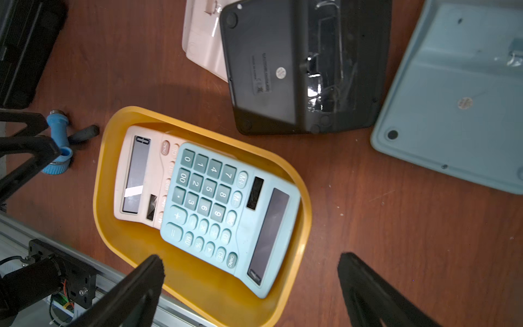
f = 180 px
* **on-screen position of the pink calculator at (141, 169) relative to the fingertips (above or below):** above
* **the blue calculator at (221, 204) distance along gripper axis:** 9.2 centimeters
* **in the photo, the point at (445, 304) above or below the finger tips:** below
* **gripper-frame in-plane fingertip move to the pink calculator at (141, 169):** left by 14.0 centimeters / down by 2.4 centimeters
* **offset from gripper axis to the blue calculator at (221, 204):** left by 3.5 centimeters / down by 3.8 centimeters
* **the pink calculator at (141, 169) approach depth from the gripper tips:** 13.6 centimeters
